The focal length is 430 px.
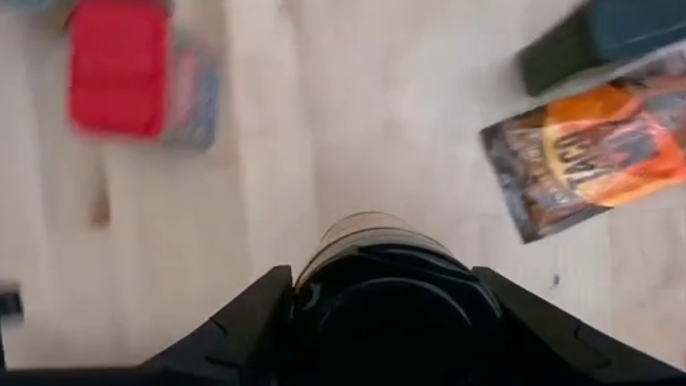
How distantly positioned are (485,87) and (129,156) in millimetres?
238

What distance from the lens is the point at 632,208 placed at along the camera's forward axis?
0.268 m

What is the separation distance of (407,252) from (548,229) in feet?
0.737

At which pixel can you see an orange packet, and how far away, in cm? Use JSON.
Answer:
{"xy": [605, 149], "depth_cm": 25.9}

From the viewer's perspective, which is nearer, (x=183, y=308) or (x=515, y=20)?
(x=515, y=20)

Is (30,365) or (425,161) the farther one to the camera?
(30,365)

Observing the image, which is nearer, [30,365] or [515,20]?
[515,20]

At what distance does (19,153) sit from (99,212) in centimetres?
6.9

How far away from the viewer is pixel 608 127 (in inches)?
10.14

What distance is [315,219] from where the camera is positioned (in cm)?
28.1

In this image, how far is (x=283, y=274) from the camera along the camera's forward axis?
0.321 feet

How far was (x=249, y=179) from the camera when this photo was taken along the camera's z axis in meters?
0.283

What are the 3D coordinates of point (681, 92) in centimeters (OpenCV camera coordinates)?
(19.9, -5.9, 25.0)

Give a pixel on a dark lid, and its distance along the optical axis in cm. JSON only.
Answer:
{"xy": [390, 316], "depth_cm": 7.7}

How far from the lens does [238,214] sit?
0.284 metres

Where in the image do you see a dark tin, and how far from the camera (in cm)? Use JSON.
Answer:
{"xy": [616, 27], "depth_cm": 18.8}

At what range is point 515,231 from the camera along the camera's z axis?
27.3 centimetres

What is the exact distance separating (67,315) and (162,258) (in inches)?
3.21

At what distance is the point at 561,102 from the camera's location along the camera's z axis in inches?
10.42

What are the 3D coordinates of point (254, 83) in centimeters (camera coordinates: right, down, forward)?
(-5.7, -7.1, 28.0)
